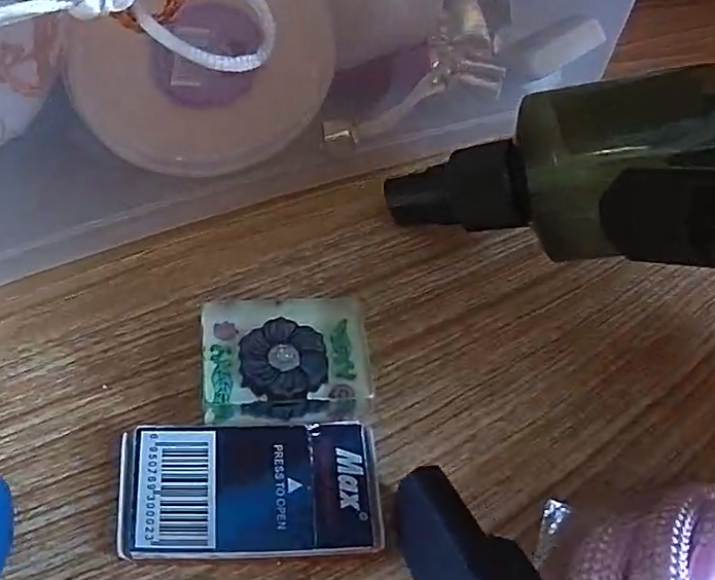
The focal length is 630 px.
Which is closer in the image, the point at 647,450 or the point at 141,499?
the point at 141,499

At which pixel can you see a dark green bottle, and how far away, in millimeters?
(615,166), 120 millimeters

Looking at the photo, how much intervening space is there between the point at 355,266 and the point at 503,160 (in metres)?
0.047

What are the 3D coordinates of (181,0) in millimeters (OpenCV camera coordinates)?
(-27, -50, 96)

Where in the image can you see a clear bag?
(708, 556)

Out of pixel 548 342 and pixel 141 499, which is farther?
pixel 548 342

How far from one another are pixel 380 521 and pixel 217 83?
9.5 centimetres

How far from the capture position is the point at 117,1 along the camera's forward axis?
8.6 cm

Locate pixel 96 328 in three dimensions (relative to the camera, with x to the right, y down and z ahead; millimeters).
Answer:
(-60, 9, 138)

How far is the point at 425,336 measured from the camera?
0.153m

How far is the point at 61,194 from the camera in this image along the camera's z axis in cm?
12.7

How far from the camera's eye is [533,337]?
0.159 metres

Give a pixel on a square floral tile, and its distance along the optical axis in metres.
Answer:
(283, 361), 0.127 metres

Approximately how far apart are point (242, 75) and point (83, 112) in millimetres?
35

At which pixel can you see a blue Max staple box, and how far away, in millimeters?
(250, 492), 113 millimeters

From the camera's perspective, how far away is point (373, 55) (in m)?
0.145

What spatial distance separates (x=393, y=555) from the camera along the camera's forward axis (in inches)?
4.67

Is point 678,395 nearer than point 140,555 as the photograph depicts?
No

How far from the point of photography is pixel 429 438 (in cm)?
13.6

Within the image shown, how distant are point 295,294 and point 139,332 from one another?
0.039 meters

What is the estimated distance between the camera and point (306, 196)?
17.5 cm
